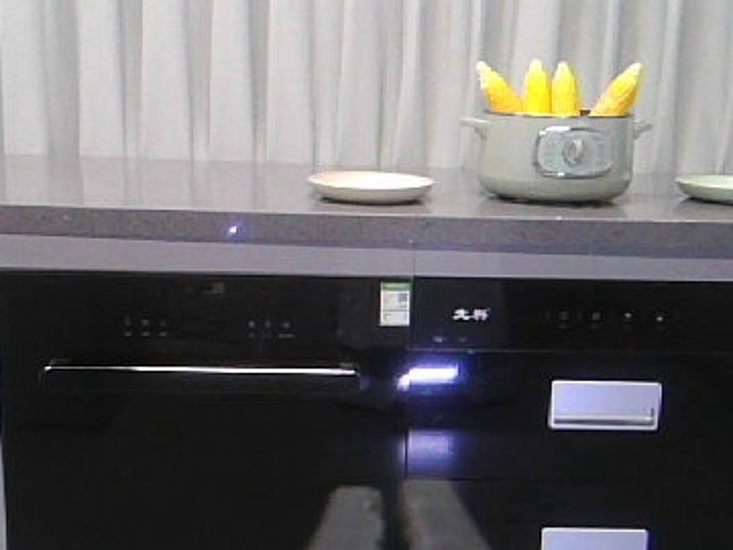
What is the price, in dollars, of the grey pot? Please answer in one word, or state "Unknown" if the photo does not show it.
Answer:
Unknown
I'd like to know which is nearer the camera: the pot seen at (556, 157) or the spot at (355, 137).
Answer:
the pot seen at (556, 157)
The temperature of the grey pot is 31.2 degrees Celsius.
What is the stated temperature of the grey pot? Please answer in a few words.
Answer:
31.2 degrees Celsius
Where along the depth axis is the spot at (583, 66), counting from the camera? Round it.
Answer:
199 centimeters
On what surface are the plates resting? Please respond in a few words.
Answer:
A grey countertop
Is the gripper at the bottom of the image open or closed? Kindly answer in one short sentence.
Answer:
The gripper is slightly open, with a narrow gap between its fingers.
